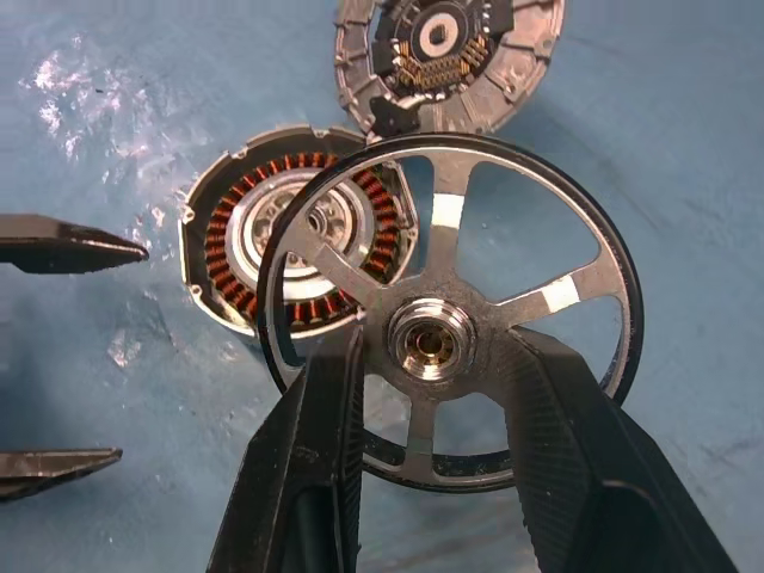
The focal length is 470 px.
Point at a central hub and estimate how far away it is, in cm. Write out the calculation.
Position in the image: (431, 333)
Edges: (388, 339), (474, 339)
Apparent size = 474 - 388 = 86 px
Physical size ≈ 1.8 cm
Distance from the camera = focal length · physical size / apparent size = 470 · 1.8 / 86 = 9.8 cm
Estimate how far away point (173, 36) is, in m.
0.29
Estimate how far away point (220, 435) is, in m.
0.20
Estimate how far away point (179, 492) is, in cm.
19.1
